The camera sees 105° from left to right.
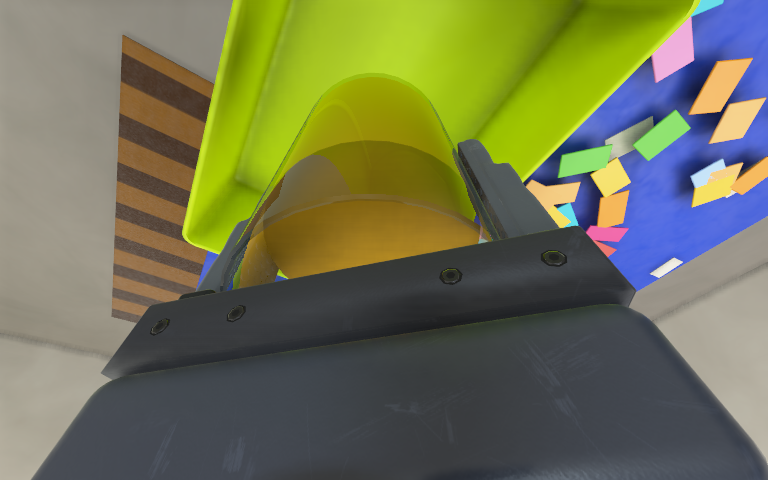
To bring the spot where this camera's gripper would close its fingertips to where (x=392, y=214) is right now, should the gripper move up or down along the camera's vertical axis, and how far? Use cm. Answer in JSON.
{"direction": "down", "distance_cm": 2.1}

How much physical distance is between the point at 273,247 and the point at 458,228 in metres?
0.076

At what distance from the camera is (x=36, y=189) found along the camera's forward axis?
49.16 inches

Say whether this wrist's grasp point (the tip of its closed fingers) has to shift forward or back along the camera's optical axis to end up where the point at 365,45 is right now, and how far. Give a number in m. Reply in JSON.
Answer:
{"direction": "forward", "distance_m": 0.185}

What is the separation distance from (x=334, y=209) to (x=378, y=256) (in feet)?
0.096

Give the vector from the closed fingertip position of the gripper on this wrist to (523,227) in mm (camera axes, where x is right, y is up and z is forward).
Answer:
(47, -27, -68)

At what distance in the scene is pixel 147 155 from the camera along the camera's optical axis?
3.798 feet

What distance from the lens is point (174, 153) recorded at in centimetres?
115.5

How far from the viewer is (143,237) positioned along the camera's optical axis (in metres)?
1.419

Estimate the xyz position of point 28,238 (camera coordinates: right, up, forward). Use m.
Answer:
(-1.712, 0.007, 1.415)

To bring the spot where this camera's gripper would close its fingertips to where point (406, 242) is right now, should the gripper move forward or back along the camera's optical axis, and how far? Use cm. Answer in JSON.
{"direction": "back", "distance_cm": 3.2}

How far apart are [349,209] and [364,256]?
25 millimetres

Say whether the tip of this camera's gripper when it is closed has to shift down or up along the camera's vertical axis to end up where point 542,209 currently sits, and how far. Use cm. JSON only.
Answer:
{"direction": "down", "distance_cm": 2.1}

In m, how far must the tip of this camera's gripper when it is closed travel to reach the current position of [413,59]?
0.270

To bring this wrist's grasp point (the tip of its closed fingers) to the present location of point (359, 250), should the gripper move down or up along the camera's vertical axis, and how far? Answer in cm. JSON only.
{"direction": "down", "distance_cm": 3.5}

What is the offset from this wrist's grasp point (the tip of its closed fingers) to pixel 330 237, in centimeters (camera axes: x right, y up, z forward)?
(-1.5, -3.0, -3.4)

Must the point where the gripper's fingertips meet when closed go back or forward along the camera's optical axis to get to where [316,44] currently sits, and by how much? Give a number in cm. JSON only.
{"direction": "forward", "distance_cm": 18.3}

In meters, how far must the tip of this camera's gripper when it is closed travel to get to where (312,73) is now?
0.276

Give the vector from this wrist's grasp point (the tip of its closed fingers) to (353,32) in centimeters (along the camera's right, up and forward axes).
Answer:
(-2.8, 20.2, 17.7)

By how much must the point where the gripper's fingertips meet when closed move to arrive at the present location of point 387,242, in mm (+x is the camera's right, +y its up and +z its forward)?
(8, -32, -32)
